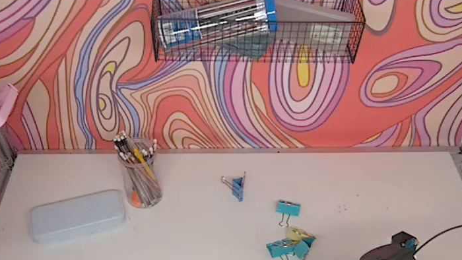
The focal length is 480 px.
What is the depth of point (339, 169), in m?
1.18
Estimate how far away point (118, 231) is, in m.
1.08
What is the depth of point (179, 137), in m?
1.23
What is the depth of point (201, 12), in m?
0.82
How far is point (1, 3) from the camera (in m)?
0.96
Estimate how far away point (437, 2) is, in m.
0.98
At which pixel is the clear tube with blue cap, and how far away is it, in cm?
(253, 15), 79.4 cm
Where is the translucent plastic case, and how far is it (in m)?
(78, 216), 1.086 m
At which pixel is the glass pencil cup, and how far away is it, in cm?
(142, 177), 105.4 cm
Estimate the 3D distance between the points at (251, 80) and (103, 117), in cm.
37.1
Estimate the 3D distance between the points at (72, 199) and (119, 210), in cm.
12.5
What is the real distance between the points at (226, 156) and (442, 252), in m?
0.64
